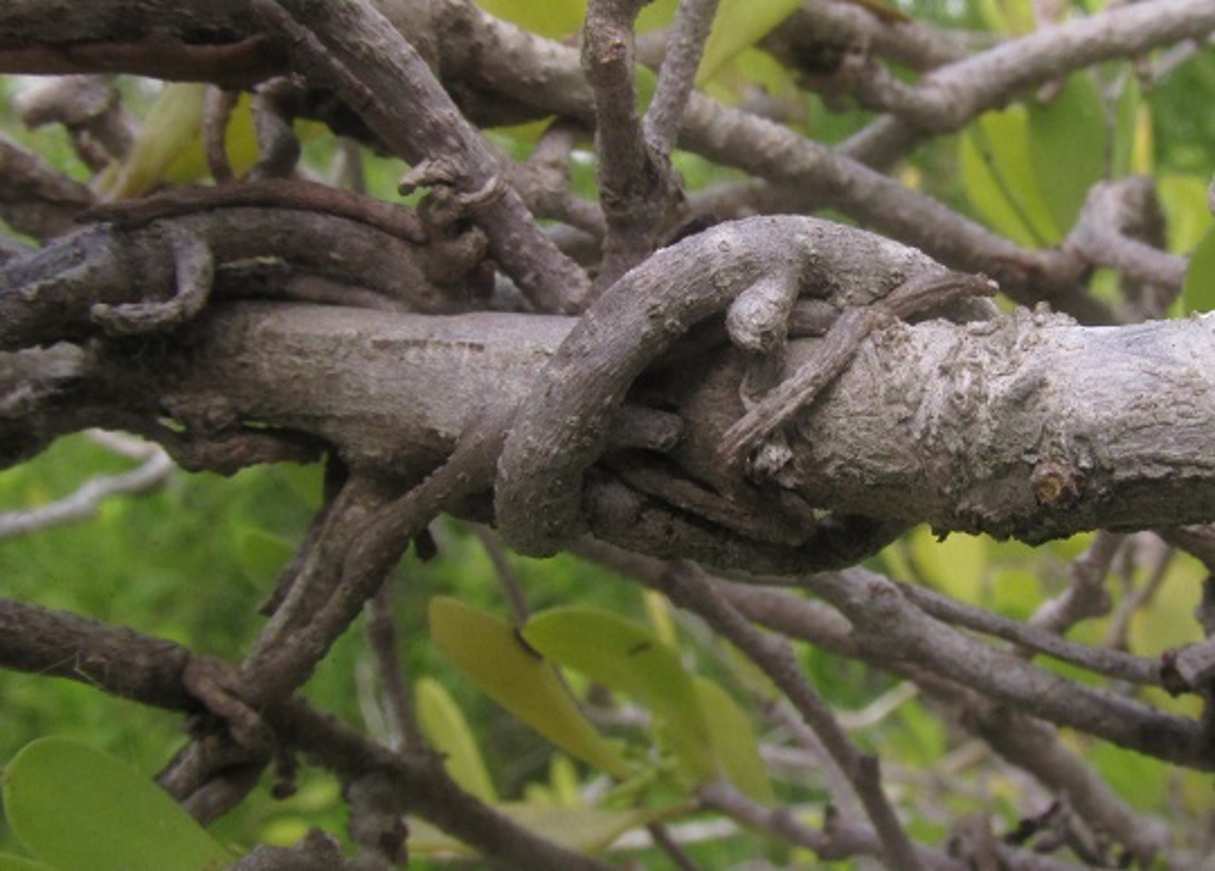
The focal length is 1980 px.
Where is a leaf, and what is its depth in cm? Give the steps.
Location: (547, 827)
Endpoints: (410, 840), (682, 811)
Apparent size = √((682 − 410)² + (840 − 811)²) = 274 px
Physical size ≈ 5.8 cm
Distance from the camera = focal length × physical size / apparent size = 1980 × 5.8 / 274 = 41.9 cm
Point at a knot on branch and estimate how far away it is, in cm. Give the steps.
Location: (678, 307)
Endpoints: (498, 473), (894, 244)
Apparent size = √((894 − 498)² + (473 − 244)²) = 457 px
Physical size ≈ 6.4 cm
Distance from the camera = focal length × physical size / apparent size = 1980 × 6.4 / 457 = 27.7 cm
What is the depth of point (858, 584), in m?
0.35
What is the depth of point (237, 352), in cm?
31.6
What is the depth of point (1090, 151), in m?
0.45
